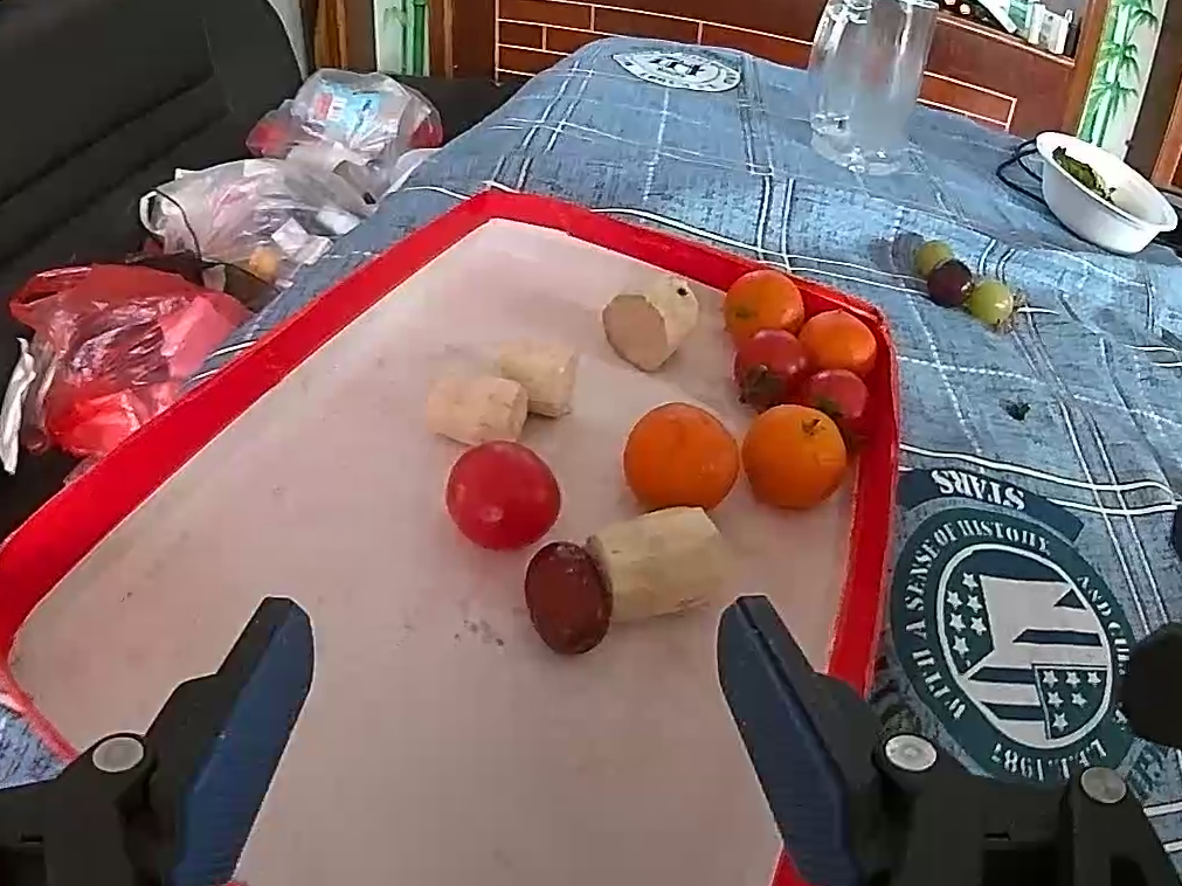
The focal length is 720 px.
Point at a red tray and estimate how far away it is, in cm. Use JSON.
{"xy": [33, 562], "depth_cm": 16.2}
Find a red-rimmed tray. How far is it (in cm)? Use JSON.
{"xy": [506, 831], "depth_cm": 14.8}
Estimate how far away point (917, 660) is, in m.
0.189
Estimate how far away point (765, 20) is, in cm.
104.2
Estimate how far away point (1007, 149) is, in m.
0.598
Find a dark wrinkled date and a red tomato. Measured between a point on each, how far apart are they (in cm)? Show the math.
Dark wrinkled date: pixel (565, 589), depth: about 18.0 cm
Red tomato: pixel (500, 489), depth: about 19.8 cm
Difference across the image: about 2.9 cm
Depth difference = 19.8 - 18.0 = 1.8 cm
Total distance = sqrt(difference across the image^2 + depth difference^2) = sqrt(2.9^2 + 1.8^2) = 3.4 cm
